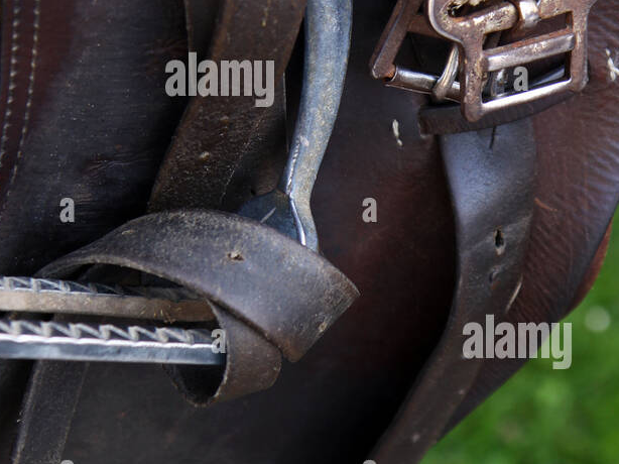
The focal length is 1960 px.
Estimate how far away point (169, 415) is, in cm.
58.3
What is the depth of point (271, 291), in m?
0.49
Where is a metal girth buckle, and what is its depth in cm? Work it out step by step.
Location: (488, 39)
Endpoints: (385, 30), (584, 50)
Span in pixels = √((584 - 385)² + (50 - 30)²) = 200 px
Actual span ≈ 5.3 cm
Distance from the camera = focal length × actual span / span in pixels = 1960 × 5.3 / 200 = 51.9 cm
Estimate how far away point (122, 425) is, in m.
0.58
